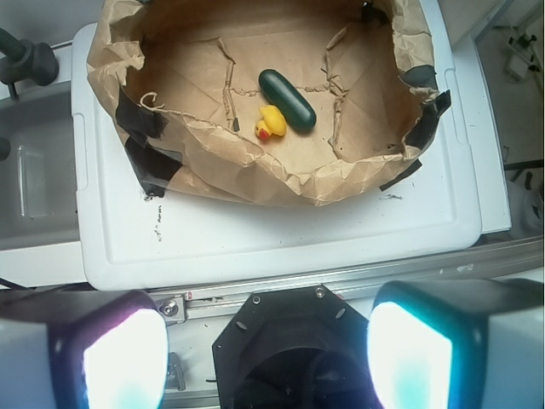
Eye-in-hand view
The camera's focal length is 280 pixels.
What distance is the duck at (270, 123) from the camera at?
around 271 millimeters

What distance is the capsule at (288, 100) from the camera at?
around 269 millimeters

What distance is the white lid at (256, 239) from the camera at?
around 281 millimeters

What distance is point (221, 227) from the camera at?
around 283 millimeters

What distance is point (29, 192) from the camera at?
around 296 millimeters

What distance is point (325, 169) from the camera at?
around 179 millimeters

How far back from the lens is point (312, 297)?
around 251 millimeters

How far from point (325, 169) is the duck at (270, 123)?
around 113 millimeters

